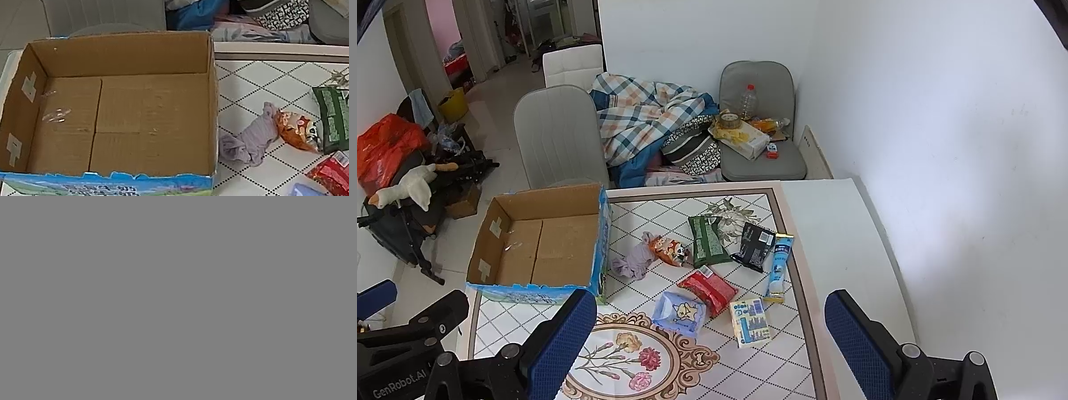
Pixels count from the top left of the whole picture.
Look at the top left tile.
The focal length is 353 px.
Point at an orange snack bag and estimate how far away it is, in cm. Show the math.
Location: (296, 130)
Endpoints: (276, 126), (318, 136)
Apparent span = √((318 - 276)² + (136 - 126)²) = 43 px
True span ≈ 7.5 cm
Depth = focal length · true span / apparent span = 353 · 7.5 / 43 = 61.6 cm
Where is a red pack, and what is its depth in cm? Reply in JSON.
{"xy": [342, 182], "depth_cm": 53.2}
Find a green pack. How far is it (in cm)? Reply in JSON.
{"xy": [336, 119], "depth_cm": 57.5}
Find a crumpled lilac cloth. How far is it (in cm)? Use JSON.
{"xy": [249, 139], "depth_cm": 59.3}
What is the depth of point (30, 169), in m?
0.57
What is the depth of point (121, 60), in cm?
62.6
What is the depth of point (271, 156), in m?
0.58
